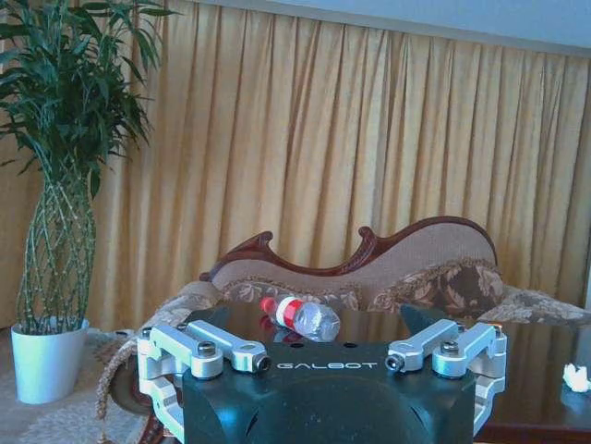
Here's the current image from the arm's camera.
Euclidean point column 164, row 102–point column 481, row 101 (metres): 2.25
estimated 3D distance, point column 171, row 154 to point column 420, row 168 (metres): 1.76
point column 171, row 154 distance to camera (metres): 2.46
camera depth of point column 481, row 101 (metres): 2.65
camera distance point column 137, row 66 minus point column 22, row 407 (metres): 0.72
point column 349, row 21 depth (metres): 2.48
